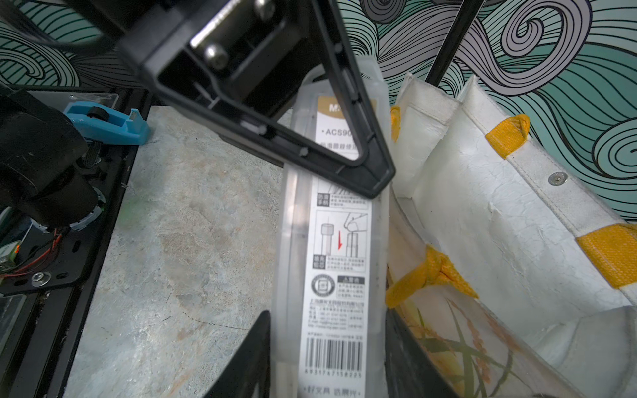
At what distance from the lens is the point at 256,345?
65 millimetres

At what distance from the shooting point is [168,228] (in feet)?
1.068

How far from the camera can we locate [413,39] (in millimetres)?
574

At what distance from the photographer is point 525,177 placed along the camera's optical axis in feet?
0.788

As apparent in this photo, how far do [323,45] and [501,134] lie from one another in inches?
11.36

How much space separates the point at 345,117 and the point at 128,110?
0.548m

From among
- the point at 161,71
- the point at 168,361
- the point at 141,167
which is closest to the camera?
the point at 161,71

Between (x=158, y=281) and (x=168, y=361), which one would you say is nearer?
(x=168, y=361)

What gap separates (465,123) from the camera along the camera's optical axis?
303mm

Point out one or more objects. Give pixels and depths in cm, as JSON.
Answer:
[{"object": "blue tape dispenser", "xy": [107, 123], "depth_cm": 36.4}, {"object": "barcode label", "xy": [331, 258], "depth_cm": 7.8}, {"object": "cream canvas bag", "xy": [483, 213], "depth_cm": 26.5}]

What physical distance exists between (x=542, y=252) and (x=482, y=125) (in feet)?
0.514

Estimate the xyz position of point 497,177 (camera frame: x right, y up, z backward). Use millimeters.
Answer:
(203, 21, -262)

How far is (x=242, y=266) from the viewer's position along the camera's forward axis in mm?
317

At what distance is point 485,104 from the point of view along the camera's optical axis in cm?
28.4

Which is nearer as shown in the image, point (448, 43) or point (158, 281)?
point (158, 281)

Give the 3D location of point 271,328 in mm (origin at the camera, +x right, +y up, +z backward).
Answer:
(-18, -41, -75)

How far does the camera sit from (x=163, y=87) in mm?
63

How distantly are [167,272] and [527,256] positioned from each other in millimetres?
414
